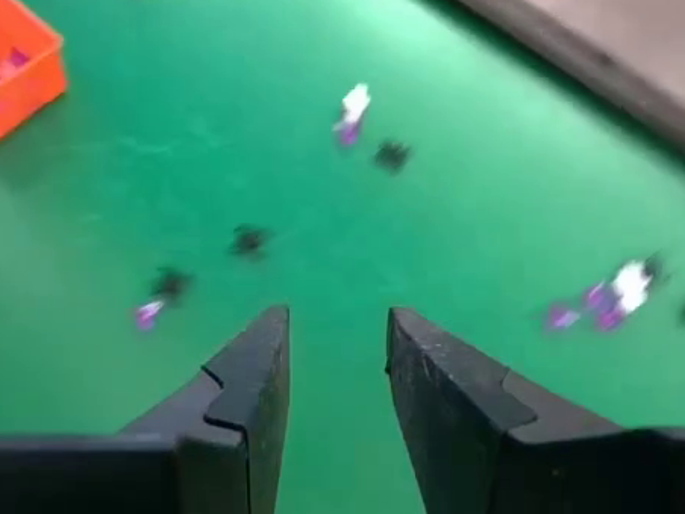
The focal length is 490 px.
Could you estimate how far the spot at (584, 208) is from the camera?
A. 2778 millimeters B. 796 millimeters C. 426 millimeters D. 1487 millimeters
C

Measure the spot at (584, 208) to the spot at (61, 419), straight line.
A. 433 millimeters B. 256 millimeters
A

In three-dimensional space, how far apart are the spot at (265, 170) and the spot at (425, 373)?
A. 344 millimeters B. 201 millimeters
A

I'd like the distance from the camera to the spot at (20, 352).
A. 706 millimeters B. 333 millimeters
B

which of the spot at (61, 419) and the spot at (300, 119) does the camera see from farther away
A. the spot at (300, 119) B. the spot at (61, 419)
A

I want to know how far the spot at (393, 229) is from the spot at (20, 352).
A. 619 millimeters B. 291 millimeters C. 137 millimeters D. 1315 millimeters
B

